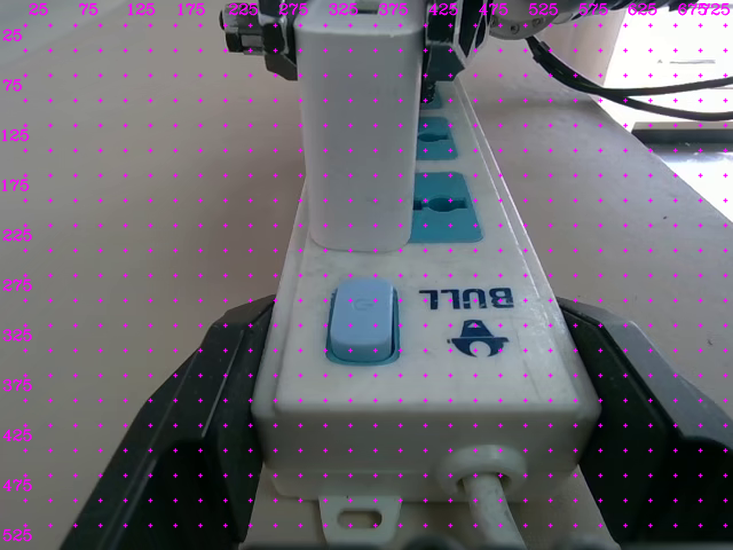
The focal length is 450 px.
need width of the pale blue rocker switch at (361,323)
1.2cm
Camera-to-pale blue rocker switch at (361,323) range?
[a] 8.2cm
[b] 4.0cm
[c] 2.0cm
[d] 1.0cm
[a]
